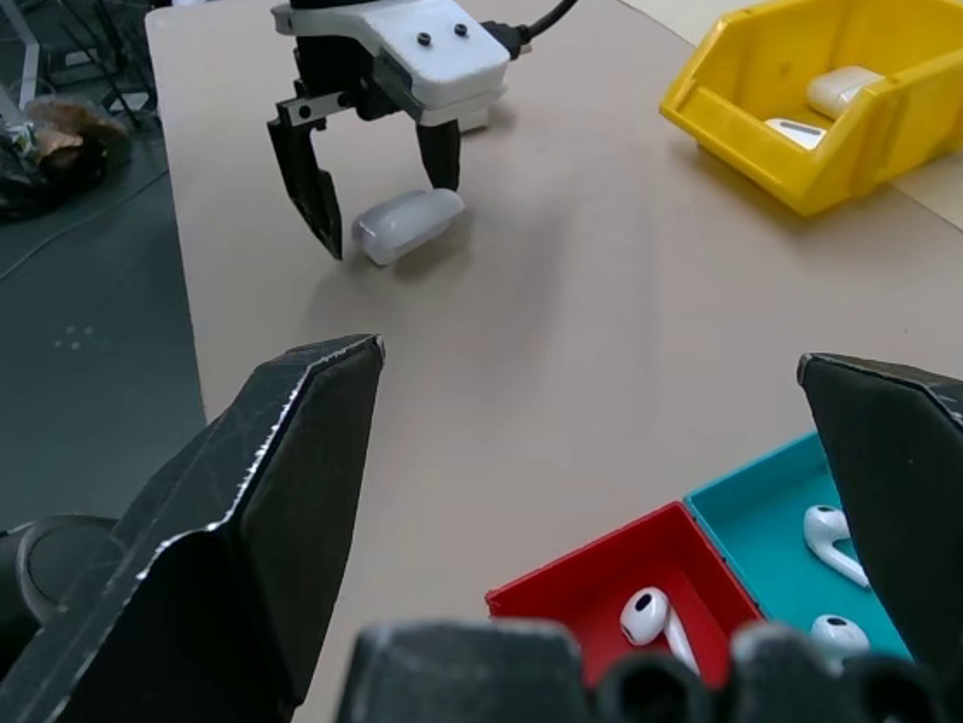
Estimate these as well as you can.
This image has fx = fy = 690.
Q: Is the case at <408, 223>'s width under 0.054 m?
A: Yes
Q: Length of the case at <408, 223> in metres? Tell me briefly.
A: Looks like 0.06 m.
